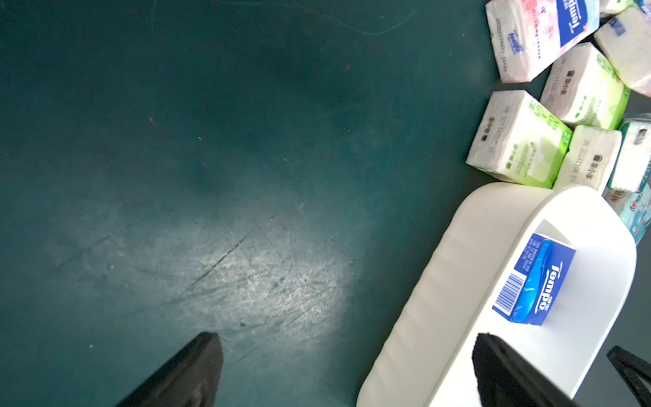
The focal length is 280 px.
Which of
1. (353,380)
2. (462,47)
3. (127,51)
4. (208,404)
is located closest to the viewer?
(208,404)

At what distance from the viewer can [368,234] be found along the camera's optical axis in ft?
0.606

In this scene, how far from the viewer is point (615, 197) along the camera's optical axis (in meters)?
0.245

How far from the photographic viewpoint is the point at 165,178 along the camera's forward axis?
0.140 meters

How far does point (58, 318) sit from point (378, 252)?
169 millimetres

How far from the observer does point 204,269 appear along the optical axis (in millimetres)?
156

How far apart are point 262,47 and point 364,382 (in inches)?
8.92

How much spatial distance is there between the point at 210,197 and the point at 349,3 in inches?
4.74

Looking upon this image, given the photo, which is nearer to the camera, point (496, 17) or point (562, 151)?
point (496, 17)

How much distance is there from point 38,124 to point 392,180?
0.562 ft

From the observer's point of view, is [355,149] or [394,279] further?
[394,279]

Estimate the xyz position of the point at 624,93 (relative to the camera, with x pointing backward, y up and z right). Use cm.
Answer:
(-20.0, 8.3, 24.1)

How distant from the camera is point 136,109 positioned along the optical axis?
0.422 ft

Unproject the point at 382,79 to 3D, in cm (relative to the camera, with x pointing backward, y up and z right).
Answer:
(-16.0, 6.9, 3.4)

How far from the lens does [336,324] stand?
0.195 metres

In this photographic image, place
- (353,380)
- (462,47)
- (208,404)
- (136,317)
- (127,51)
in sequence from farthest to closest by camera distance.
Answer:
(353,380)
(462,47)
(136,317)
(127,51)
(208,404)

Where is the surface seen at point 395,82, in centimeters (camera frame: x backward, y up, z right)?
(-16.4, 6.9, 4.3)

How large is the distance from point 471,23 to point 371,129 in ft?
0.317

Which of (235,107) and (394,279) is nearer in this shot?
(235,107)

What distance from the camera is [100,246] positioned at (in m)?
0.138

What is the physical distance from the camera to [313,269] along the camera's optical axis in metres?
0.178

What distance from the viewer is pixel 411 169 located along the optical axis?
0.599ft

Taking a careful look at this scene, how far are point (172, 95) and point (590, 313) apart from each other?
35.1 centimetres
